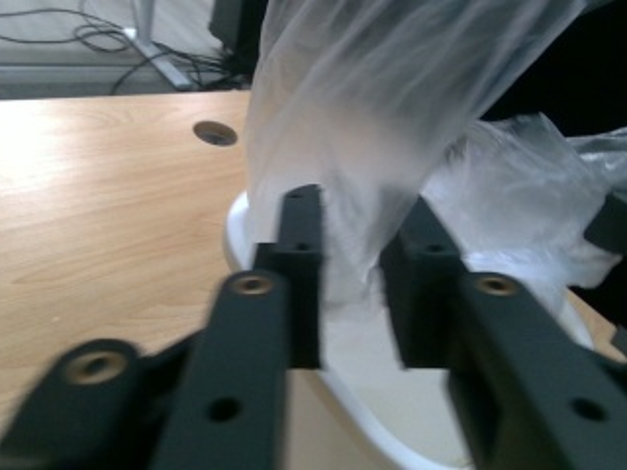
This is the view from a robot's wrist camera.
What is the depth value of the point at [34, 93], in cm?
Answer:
143.5
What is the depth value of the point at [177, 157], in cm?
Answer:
42.0
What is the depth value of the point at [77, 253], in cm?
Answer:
30.1
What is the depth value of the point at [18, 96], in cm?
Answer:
139.0
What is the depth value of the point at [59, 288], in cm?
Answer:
27.7
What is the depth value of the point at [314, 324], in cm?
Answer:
7.9
